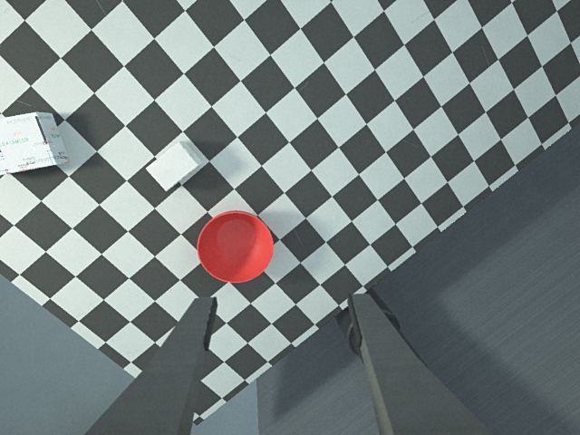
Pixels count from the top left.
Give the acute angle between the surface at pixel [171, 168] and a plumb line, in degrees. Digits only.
90

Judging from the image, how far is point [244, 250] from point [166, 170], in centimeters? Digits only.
15.4

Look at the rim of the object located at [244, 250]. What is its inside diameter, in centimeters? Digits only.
9.6

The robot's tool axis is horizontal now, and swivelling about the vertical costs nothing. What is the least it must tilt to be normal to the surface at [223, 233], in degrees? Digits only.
89

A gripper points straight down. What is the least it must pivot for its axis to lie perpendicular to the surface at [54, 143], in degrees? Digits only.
90

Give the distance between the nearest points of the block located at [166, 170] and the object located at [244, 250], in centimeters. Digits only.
6.1

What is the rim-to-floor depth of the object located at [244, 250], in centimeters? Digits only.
4.2

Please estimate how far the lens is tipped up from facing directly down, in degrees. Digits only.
17

